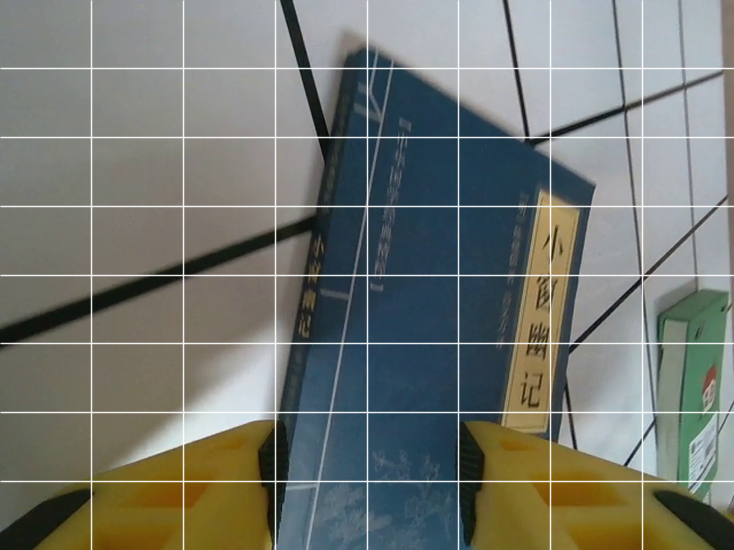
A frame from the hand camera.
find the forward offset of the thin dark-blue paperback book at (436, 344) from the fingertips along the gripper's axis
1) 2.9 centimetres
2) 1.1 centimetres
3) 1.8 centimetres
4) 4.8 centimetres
4
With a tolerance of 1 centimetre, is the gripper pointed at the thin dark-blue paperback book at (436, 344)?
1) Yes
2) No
2
